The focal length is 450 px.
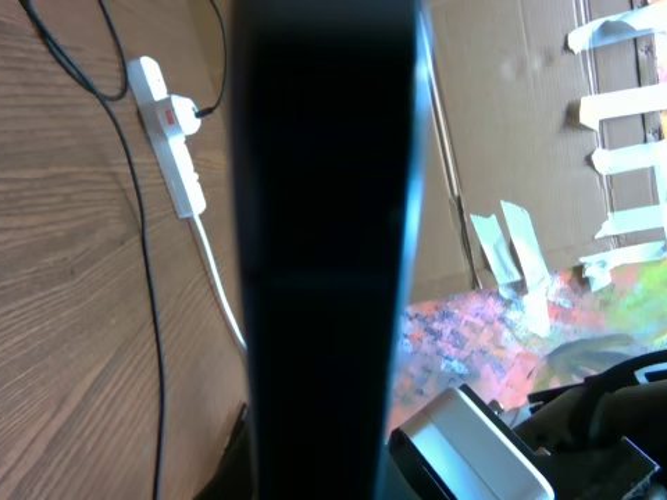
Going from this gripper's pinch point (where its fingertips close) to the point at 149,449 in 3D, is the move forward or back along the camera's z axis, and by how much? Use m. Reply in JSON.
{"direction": "back", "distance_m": 0.029}

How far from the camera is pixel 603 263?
1.039 m

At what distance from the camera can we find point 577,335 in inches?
42.91

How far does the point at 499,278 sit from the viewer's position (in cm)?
104.8

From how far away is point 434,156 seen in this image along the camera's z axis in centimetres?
98.0

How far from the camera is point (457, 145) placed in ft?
3.194

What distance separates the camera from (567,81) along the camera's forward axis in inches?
36.91

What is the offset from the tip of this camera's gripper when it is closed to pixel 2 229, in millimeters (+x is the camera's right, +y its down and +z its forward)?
(-221, -48, 202)

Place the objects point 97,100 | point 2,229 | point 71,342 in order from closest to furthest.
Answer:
point 2,229
point 71,342
point 97,100

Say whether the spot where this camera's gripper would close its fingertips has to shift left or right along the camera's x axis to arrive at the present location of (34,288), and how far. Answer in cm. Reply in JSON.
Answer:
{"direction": "left", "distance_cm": 21.0}

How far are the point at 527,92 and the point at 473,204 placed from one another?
0.253 metres

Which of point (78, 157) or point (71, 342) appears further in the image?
point (78, 157)

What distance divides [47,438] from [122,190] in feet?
0.853

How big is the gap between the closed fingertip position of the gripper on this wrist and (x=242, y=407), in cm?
59.5

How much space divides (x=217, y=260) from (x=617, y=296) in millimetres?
922

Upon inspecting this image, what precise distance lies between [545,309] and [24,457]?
41.55 inches

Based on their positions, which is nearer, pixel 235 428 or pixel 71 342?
pixel 71 342

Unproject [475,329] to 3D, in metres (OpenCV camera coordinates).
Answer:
(0.337, 0.190, 1.085)

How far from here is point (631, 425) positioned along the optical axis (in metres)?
0.191

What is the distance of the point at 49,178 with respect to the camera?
1.171 ft

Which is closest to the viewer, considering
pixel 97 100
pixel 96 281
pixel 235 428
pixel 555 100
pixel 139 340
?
pixel 96 281

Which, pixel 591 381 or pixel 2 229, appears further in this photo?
pixel 2 229

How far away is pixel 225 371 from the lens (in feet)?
2.032

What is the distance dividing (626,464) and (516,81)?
2.972ft

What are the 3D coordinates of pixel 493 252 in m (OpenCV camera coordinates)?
(0.361, 0.005, 1.031)

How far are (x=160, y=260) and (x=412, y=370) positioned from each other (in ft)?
2.443

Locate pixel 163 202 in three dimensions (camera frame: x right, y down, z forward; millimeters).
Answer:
(-213, -60, 557)
